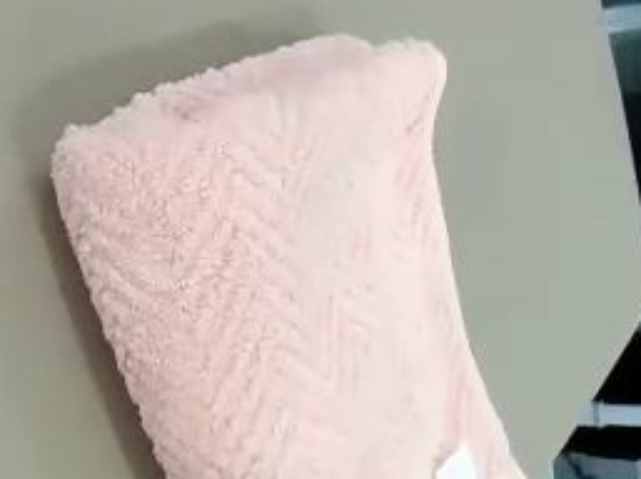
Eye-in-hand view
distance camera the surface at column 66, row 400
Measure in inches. 11.8 inches
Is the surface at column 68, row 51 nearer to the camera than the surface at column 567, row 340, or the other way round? the surface at column 68, row 51
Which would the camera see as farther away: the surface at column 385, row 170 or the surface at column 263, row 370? the surface at column 385, row 170
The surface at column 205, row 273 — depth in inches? 11.2 inches
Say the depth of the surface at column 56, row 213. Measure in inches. 12.0 inches
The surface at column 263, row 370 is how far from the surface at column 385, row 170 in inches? 4.6 inches
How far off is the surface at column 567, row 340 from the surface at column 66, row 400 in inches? 18.6 inches
